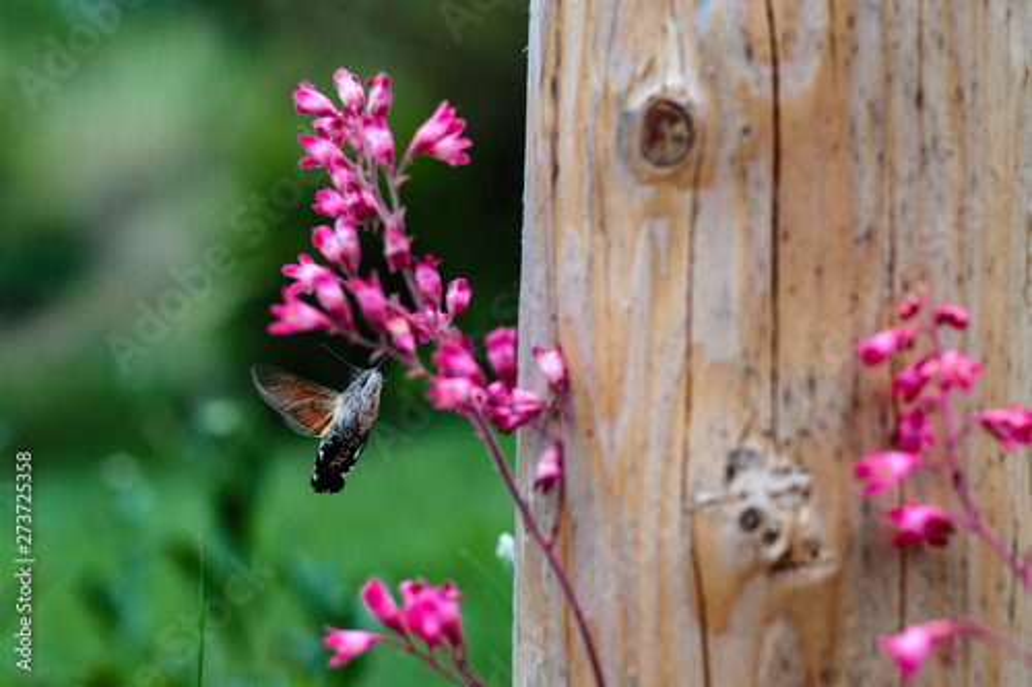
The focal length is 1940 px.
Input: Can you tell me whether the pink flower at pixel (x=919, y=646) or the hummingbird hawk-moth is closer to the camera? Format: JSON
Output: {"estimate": "pink flower"}
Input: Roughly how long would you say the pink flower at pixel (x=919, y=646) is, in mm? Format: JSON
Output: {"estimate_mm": 13}
